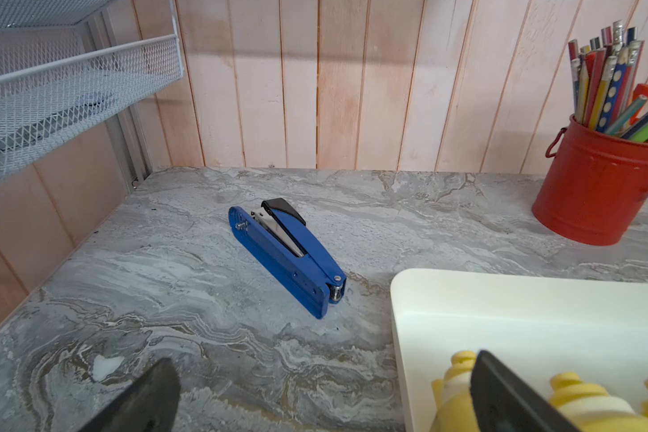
what move in the camera's directions, left/right, up/down and forward/back, gets the yellow sharpeners at (575, 385) to where the red cup at (598, 195) is?
a) 7 inches right, then 3 inches down, then 7 inches forward
b) 7 inches left, then 3 inches up, then 7 inches forward
c) 7 inches left, then 3 inches down, then 7 inches forward
d) 7 inches right, then 3 inches up, then 7 inches forward
=> d
Would the robot find the blue stapler at (286, 261) too wide for its fingers, which open to 4 inches?
a) No
b) Yes
=> a
For moving the cream tray at (506, 306) to the red cup at (598, 195), state the direction in the image: up or down.
a) down
b) up
=> b
